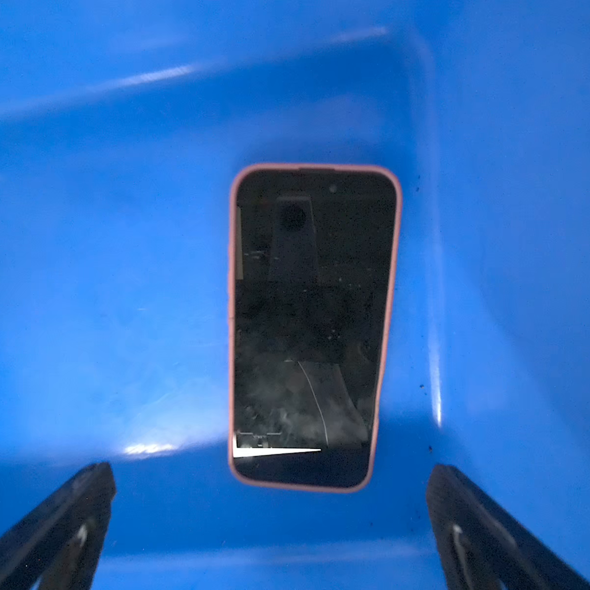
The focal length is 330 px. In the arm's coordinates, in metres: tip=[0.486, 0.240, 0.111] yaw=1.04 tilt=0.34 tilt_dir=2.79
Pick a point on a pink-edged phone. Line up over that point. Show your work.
Pink-edged phone: pixel (311, 317)
Spot straight below the gripper: (282, 386)
Gap right in the image ≈ 0.013 m
Gap up in the image ≈ 0.033 m
Image right, in the arm's axes = (cos(yaw), sin(yaw)) = (cos(1.04), sin(1.04)) = (0.506, 0.862)
Image up, in the arm's axes = (-sin(yaw), cos(yaw)) = (-0.862, 0.506)
Move = gap right × image right + gap up × image up = 0.013 × (0.506, 0.862) + 0.033 × (-0.862, 0.506) = (-0.022, 0.028) m
Goal = tip + move = (0.486, 0.240) + (-0.022, 0.028) = (0.464, 0.268) m
Distance to move = √((-0.022)² + 0.028²) = 0.036 m
Lined up to begin with (within 0.02 m)? 0.036 ≥ 0.02, so no
